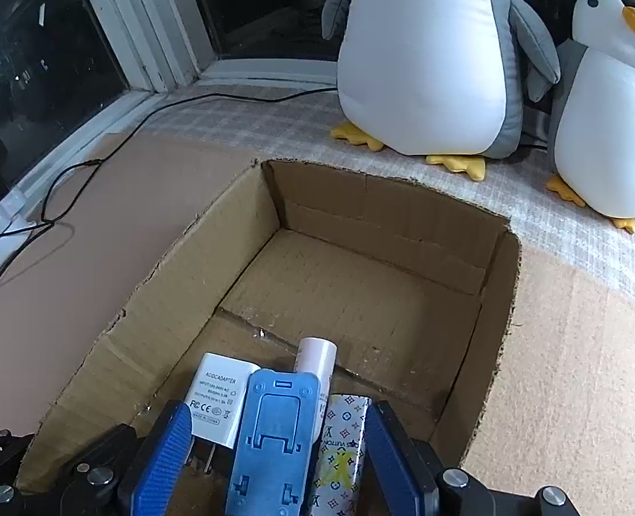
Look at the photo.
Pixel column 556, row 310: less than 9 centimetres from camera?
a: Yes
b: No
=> b
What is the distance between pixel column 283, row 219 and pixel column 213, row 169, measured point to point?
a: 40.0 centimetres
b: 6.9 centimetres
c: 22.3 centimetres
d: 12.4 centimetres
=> d
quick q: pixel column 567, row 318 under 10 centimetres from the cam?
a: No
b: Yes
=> a
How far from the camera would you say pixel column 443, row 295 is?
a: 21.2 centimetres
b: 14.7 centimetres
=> a
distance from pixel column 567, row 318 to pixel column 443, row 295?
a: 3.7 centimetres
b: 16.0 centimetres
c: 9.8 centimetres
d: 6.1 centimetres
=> c
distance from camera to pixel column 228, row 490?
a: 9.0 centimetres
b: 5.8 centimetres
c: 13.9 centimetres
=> c
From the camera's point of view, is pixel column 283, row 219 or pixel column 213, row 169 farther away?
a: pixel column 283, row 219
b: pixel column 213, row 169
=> b
